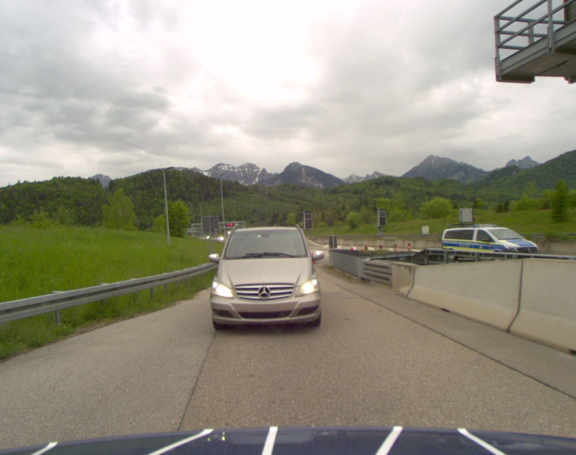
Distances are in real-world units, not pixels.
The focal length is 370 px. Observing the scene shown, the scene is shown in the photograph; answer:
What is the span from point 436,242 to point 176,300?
91.0ft

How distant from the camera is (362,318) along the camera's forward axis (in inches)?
299

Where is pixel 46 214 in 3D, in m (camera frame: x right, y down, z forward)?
(-24.43, -1.26, 36.32)

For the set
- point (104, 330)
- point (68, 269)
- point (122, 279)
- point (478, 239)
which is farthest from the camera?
point (478, 239)

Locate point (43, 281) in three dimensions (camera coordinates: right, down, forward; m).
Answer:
(-6.48, 1.42, 9.44)

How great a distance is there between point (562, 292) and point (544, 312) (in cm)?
38

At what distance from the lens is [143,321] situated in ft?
26.2

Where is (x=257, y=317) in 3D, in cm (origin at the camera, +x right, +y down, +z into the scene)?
(-48, 139, 558)

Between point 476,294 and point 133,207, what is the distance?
61.6m

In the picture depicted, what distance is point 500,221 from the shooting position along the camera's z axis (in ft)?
188

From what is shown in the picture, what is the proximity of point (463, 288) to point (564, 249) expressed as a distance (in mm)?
19857

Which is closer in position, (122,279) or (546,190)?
(122,279)

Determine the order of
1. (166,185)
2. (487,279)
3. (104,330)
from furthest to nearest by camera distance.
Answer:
(166,185) → (104,330) → (487,279)

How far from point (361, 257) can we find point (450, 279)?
7825 millimetres

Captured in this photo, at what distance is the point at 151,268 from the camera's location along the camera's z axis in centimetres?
1477

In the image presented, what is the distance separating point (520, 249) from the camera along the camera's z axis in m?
17.3

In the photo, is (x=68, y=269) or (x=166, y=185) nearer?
(x=68, y=269)

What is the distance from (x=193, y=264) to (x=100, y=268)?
18.2 ft

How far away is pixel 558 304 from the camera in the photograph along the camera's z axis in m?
5.01

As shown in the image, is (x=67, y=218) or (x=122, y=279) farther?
(x=67, y=218)

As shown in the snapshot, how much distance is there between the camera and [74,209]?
121 feet

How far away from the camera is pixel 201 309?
9.11m

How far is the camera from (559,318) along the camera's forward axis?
497 centimetres
